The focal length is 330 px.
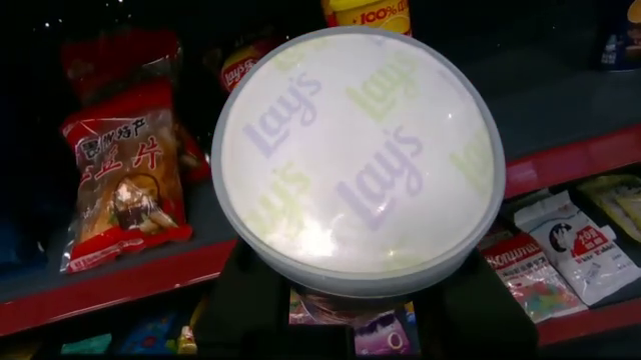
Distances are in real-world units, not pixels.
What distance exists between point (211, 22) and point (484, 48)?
489 millimetres

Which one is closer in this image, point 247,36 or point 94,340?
point 247,36

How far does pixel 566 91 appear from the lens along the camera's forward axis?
440 mm

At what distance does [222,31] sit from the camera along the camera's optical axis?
540 mm

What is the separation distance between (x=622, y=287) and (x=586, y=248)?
0.274 feet

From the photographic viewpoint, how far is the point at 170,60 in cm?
54.1

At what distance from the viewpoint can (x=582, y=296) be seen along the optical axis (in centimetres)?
60.9

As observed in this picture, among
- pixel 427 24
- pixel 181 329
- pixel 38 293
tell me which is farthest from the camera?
pixel 181 329

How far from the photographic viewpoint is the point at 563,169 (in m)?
0.356

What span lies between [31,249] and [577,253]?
961mm

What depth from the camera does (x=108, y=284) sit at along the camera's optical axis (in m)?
0.409

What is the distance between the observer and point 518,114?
42.8 centimetres

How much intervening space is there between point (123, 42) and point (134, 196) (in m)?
0.277

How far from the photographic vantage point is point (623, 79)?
1.391 feet

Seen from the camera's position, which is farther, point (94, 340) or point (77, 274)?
point (94, 340)

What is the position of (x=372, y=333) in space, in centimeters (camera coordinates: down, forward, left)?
(29.6, 65.2, -10.2)

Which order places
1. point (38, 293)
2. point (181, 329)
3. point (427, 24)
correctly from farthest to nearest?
point (181, 329) → point (427, 24) → point (38, 293)

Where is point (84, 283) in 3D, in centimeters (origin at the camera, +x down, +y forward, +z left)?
(12.4, 41.0, 30.2)

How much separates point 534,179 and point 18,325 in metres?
0.663

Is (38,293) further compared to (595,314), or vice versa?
(595,314)

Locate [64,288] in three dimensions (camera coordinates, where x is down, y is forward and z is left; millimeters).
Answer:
(131, 412, 329)

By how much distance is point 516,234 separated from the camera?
2.345ft

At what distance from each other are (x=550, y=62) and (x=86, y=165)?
750 mm
